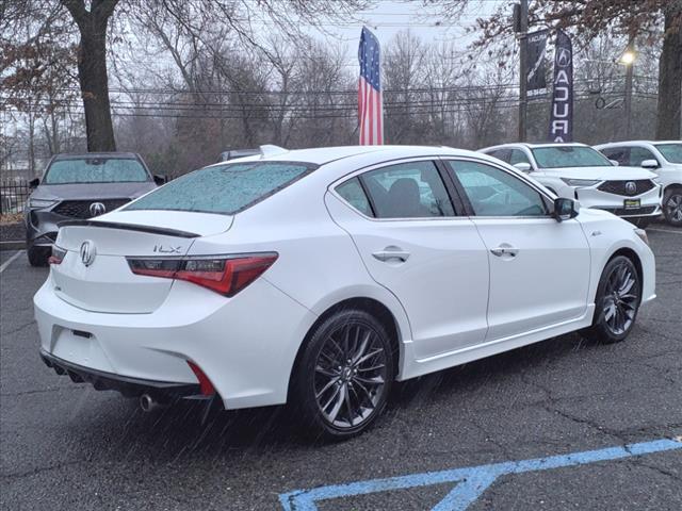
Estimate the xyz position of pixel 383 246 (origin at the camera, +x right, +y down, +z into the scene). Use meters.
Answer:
(0.23, -0.05, 3.65)

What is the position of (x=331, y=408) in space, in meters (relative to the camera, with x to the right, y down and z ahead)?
(-0.05, 0.79, 3.48)

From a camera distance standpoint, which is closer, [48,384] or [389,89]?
[48,384]

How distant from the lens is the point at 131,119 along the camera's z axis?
39.9 meters

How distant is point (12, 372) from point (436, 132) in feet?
110

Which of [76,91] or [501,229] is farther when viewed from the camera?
[76,91]

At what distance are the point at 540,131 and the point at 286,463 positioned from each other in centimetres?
4453

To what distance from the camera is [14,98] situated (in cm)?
1576

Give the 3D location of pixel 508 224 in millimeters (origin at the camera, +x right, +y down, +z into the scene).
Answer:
(1101, -206, 4406)

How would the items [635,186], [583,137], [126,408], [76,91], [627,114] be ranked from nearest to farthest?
[126,408], [635,186], [76,91], [627,114], [583,137]

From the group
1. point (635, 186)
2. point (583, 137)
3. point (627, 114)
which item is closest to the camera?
point (635, 186)

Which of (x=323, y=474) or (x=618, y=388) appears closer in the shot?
(x=323, y=474)

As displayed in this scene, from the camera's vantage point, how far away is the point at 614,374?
180 inches

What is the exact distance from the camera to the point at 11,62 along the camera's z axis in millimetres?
15086

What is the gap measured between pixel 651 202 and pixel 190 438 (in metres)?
10.1

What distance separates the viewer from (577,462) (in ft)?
10.7

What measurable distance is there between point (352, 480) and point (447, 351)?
1.13 m

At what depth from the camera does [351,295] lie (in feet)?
11.3

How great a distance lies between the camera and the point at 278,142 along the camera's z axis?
35.1 meters

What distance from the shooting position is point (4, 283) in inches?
351

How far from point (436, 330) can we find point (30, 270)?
25.9 feet

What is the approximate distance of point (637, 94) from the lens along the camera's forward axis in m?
39.1

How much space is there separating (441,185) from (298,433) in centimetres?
176
